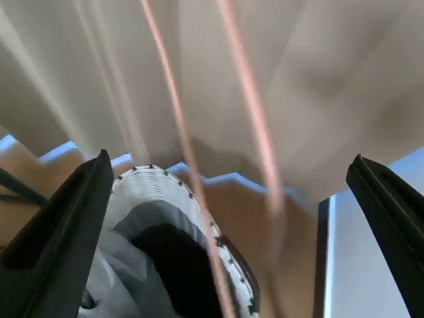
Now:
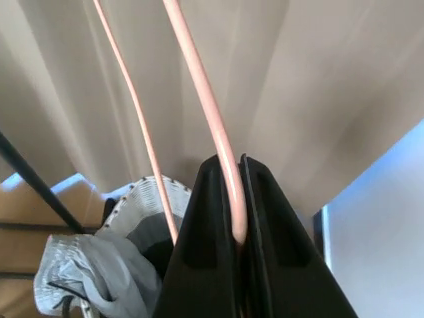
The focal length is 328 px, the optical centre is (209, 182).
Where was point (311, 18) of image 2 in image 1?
out of view
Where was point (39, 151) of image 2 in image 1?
[25, 119]
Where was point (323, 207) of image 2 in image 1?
[332, 195]
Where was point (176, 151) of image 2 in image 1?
[174, 128]
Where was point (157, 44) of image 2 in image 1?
[149, 12]
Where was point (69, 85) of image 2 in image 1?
[47, 55]
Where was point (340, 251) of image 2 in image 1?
[345, 244]
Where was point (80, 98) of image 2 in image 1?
[62, 69]
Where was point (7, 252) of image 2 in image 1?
out of view
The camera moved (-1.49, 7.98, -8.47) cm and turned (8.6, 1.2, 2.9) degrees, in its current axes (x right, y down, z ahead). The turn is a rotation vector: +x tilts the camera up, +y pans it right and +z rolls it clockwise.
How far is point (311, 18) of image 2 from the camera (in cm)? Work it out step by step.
In image 1: out of view, so can't triangulate
Depth ≈ 51.0 cm
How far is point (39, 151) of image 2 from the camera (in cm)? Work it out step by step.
In image 1: (25, 119)
Lens distortion: small
Without the rotation = (25, 119) rotated by (-8.6, -1.2, -2.9) degrees = (17, 178)
Disparity in y = 178 - 151 = 27 px
Pixels from centre = 178 - 182 = -4 px
Depth = (focal length * move down - pixels from centre * move ahead) / disparity = (328 * 7.98 - (-4) * (-8.47)) / 27 = (2617.44 - 33.88) / 27 = 2583.56 / 27 = 95.7 cm
